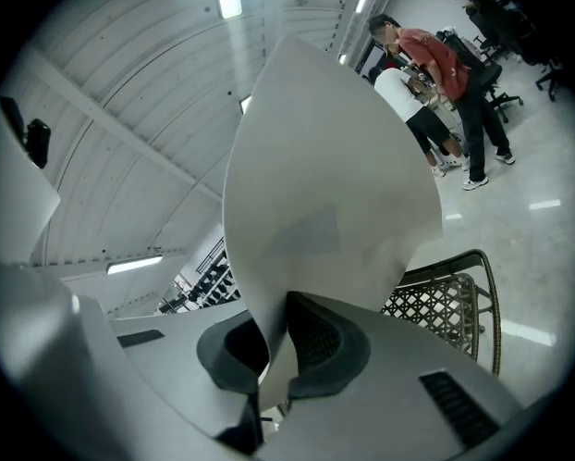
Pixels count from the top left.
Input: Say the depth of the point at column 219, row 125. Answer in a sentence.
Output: The point at column 219, row 125 has a depth from the camera of 71.1 in.
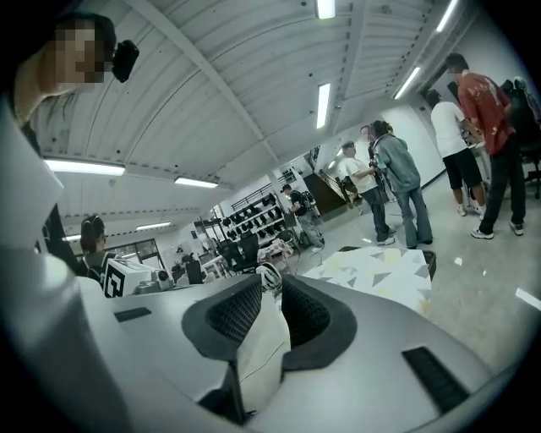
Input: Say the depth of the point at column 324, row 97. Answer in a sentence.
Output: The point at column 324, row 97 has a depth from the camera of 63.7 in.
